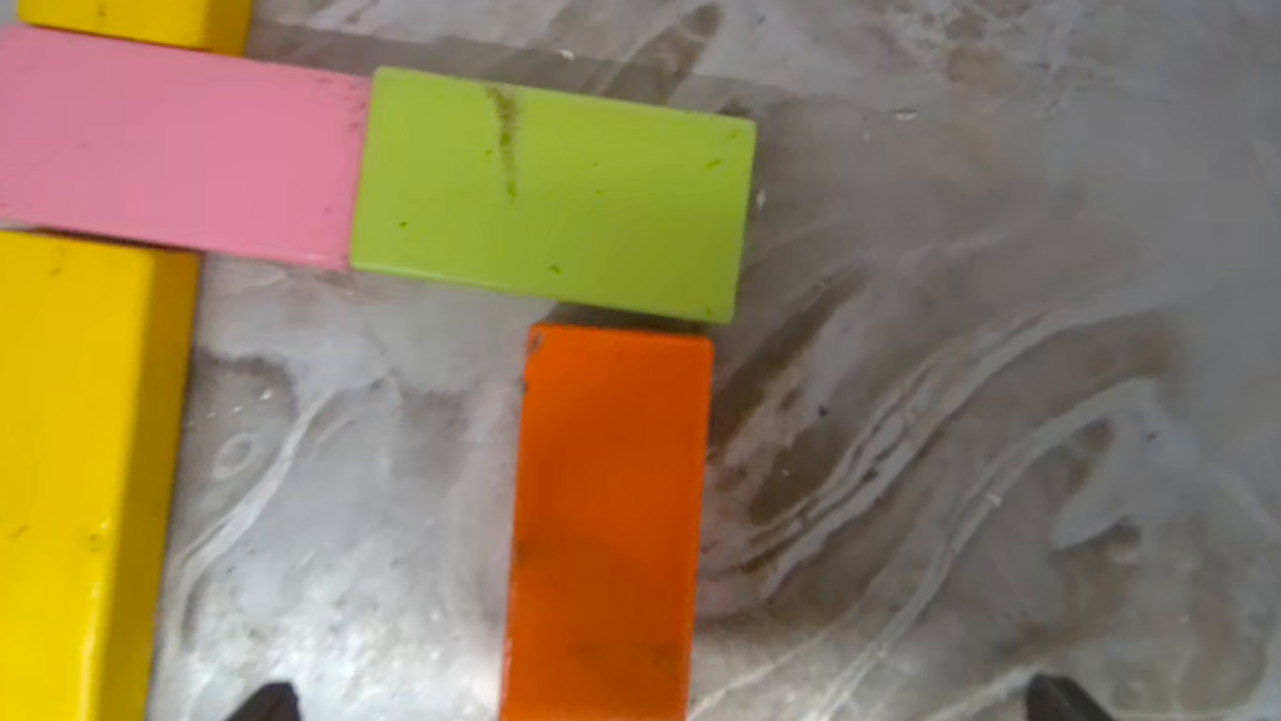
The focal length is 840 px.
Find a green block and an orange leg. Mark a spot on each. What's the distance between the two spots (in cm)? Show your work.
Green block: at (551, 197), depth ≈ 12.9 cm
Orange leg: at (604, 631), depth ≈ 12.9 cm
Difference across the image ≈ 6.3 cm
Depth difference = 12.9 − 12.9 = 0.0 cm
Distance = √(difference across the image² + depth difference²) = √(6.3² + 0.0²) = 6.3 cm
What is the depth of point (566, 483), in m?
0.130
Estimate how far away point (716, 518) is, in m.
0.144
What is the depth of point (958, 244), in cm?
14.4
